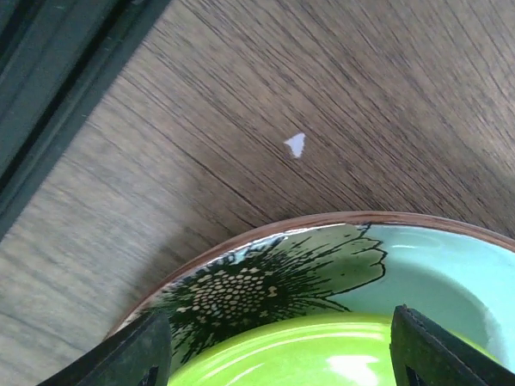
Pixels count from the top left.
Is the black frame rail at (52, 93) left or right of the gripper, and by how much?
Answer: It comes to 7cm to the left.
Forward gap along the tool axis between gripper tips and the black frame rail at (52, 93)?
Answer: Still 4cm.
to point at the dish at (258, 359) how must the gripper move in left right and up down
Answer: 1cm to the left and 3cm down, roughly.
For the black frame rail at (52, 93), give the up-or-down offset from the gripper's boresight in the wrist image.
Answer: Shift 6cm up to line up.
